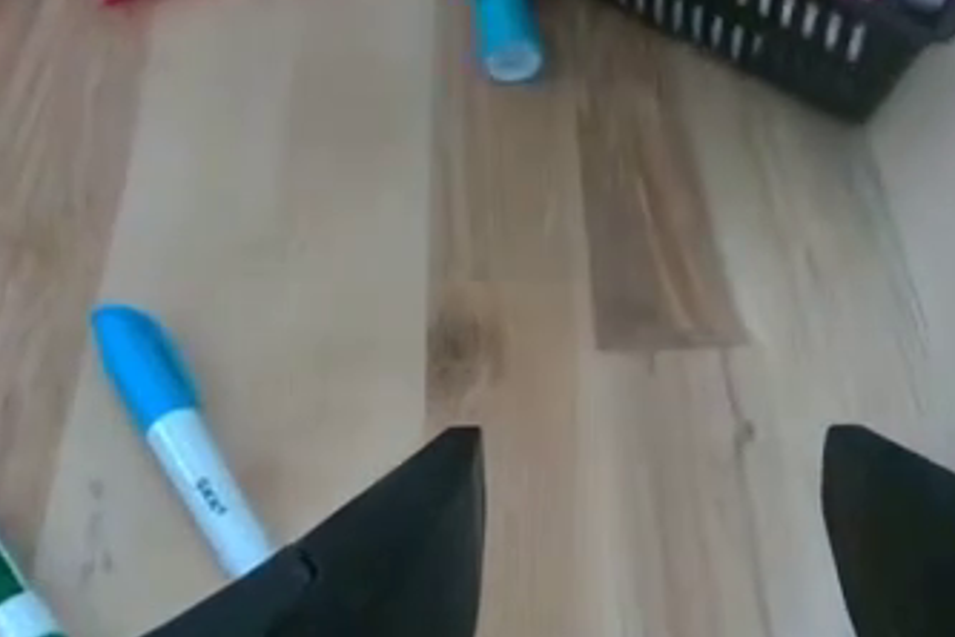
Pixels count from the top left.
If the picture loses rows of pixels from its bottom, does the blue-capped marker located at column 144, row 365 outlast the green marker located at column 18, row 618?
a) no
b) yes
b)

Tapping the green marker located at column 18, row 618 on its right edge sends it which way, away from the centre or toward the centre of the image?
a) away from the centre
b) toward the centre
a)

